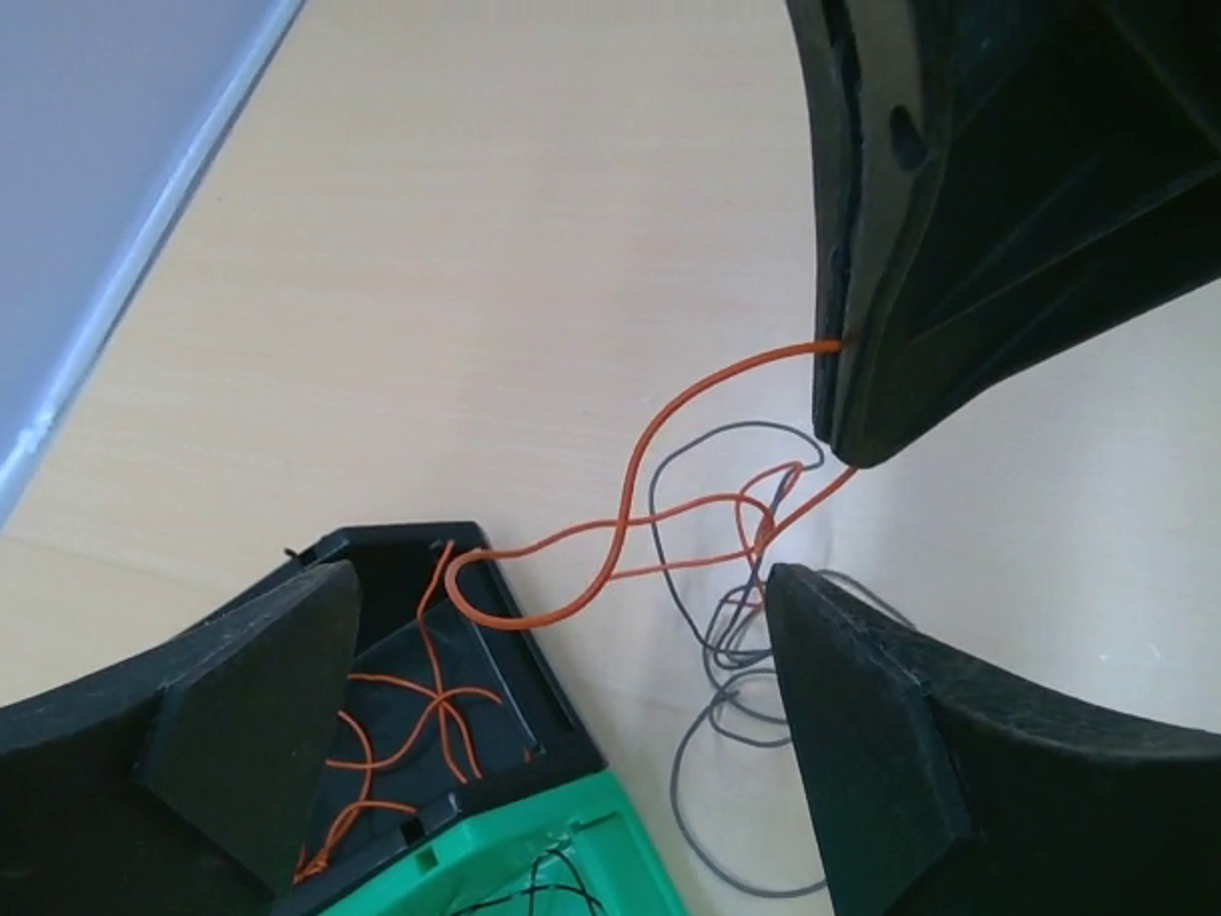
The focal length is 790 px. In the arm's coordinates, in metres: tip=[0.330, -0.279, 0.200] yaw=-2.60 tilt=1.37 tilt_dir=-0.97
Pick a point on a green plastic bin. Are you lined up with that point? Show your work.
Green plastic bin: pixel (480, 860)
Going straight down, the gripper lands at: (707, 741)
Gap right in the picture ~ -0.066 m
Gap up in the picture ~ -0.046 m
Picture right, in the arm's axes = (cos(yaw), sin(yaw)) = (cos(-2.60), sin(-2.60)) = (-0.857, -0.516)
Picture up, in the arm's axes = (-sin(yaw), cos(yaw)) = (0.516, -0.857)
Move = gap right * picture right + gap up * picture up = -0.066 * (-0.857, -0.516) + (-0.046) * (0.516, -0.857) = (0.033, 0.073) m
New position = tip + move = (0.330, -0.279) + (0.033, 0.073) = (0.363, -0.206) m
Length of the move = sqrt(0.033**2 + 0.073**2) = 0.080 m
Lined up (within 0.02 m)? 0.080 >= 0.02, so no
